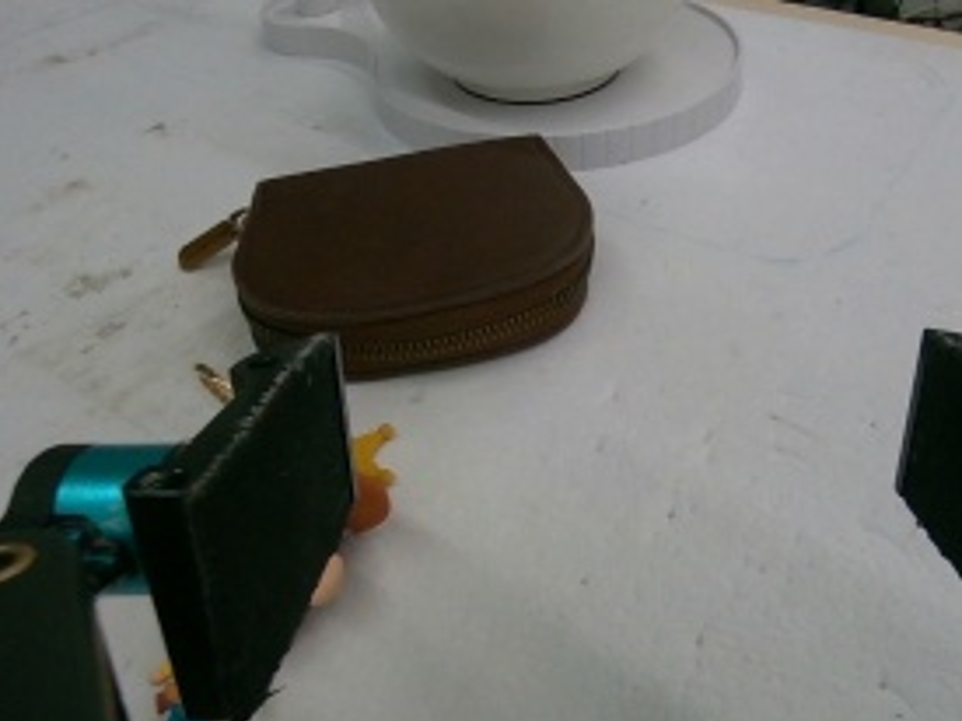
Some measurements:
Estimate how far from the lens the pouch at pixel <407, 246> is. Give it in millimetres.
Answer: 217 mm.
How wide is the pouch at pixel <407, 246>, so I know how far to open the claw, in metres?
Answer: 0.100 m.
